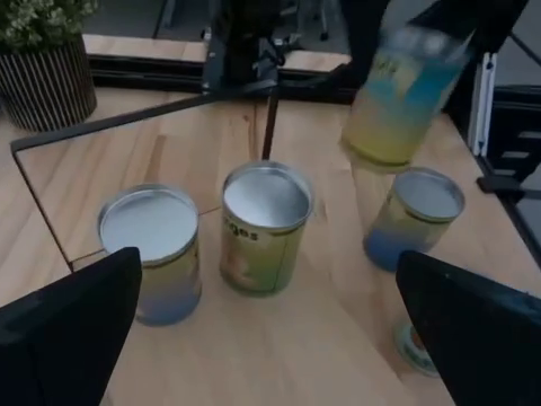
[request] Work out how far the surface at [149, 335] is from the camera's viewpoint. In centimetres, please.
[reply] 27.8 centimeters from the camera.
[request] Given the surface at [265, 353] and the surface at [88, 331], return the one farther from the camera.
[reply] It would be the surface at [265, 353].
[request] What is the true 3D distance from the surface at [126, 350] to the surface at [88, 331]? In centimetres, please.
[reply] I'd say 22.6 centimeters.
[request] Between the surface at [150, 197] and the surface at [494, 41], what's closest to the camera?
[reply] The surface at [150, 197] is nearer the lens.
[request] Along the viewing direction, how far away is the surface at [126, 350]? In centimetres, please.
[reply] About 26.9 centimeters from the camera.
